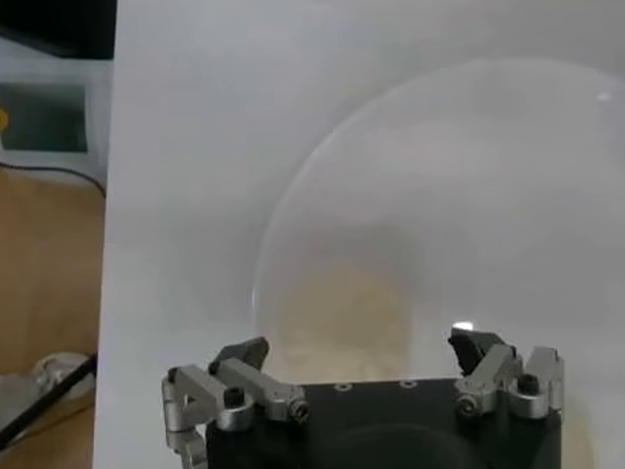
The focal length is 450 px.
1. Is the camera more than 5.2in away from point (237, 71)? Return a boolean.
True
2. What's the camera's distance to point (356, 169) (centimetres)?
28.1cm.
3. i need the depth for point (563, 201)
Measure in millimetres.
269mm.
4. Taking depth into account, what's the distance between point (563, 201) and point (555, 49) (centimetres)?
9.5cm.
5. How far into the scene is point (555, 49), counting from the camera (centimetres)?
27.1cm.
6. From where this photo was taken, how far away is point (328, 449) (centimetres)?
13.0cm.
